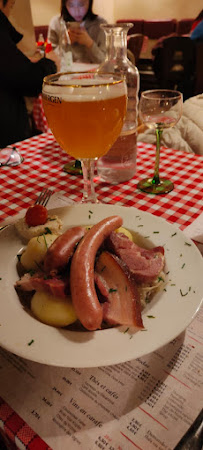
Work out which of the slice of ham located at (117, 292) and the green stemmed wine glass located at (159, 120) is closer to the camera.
Should be the slice of ham.
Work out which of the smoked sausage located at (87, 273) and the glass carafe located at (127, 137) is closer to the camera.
Should be the smoked sausage.
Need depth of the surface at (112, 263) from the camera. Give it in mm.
Estimated at 512 millimetres.
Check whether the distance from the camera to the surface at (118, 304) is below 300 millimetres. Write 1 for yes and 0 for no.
0
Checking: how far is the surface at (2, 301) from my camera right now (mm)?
505 millimetres from the camera.
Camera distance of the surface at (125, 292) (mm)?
Somewhere near 495 millimetres.
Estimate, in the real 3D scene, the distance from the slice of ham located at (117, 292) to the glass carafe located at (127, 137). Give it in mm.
The distance is about 355 millimetres.
